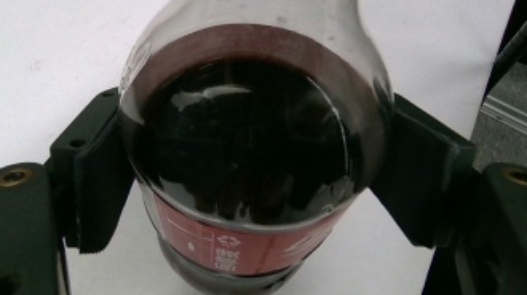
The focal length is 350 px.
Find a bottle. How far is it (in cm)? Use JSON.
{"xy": [256, 93], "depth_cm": 6.5}
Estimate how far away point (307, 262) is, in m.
0.182
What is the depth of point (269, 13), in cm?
6.1
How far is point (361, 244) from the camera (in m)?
0.188
